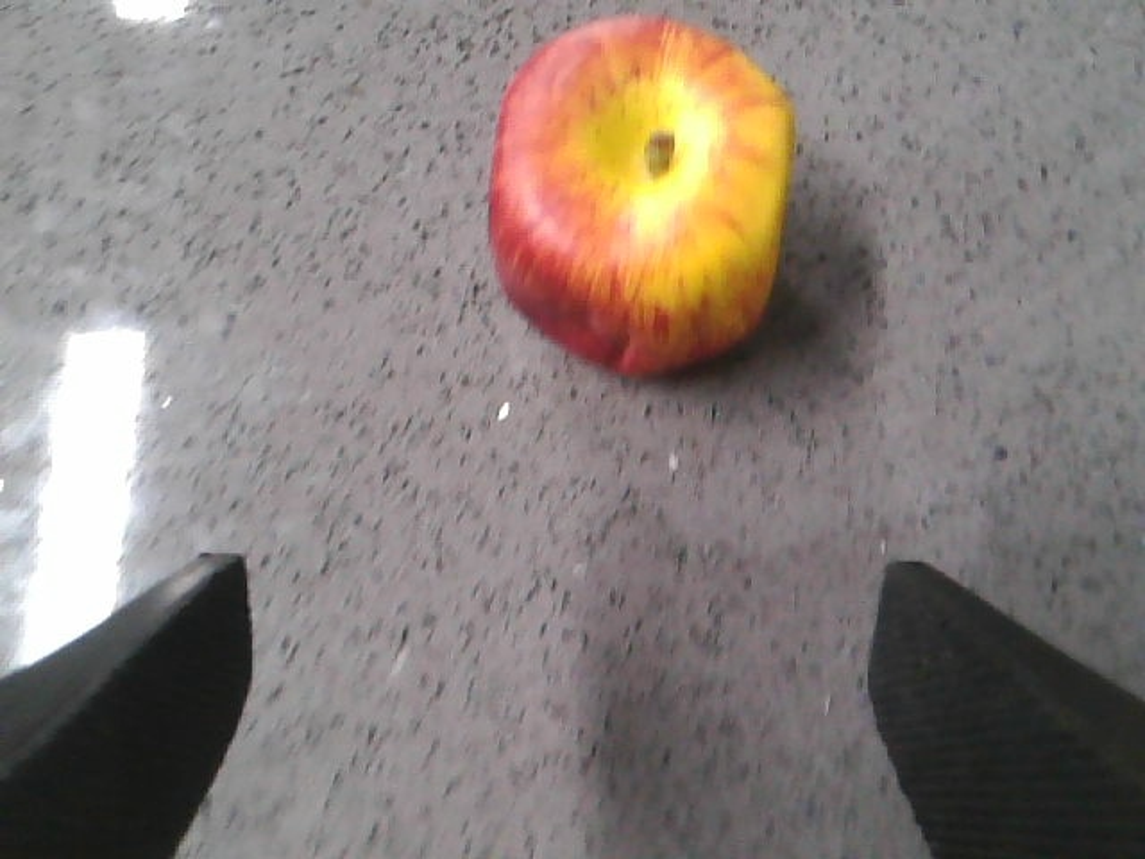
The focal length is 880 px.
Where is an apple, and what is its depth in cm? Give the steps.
Location: (646, 142)
Edges: (491, 173), (783, 216)
Span in pixels = sqrt((783 - 491)^2 + (216 - 173)^2) = 295 px
Real span ≈ 5.9 cm
Distance = focal length * real span / span in pixels = 880 * 5.9 / 295 = 17.6 cm
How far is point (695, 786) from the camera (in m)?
0.200
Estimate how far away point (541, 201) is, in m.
0.174
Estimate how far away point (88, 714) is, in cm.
7.9
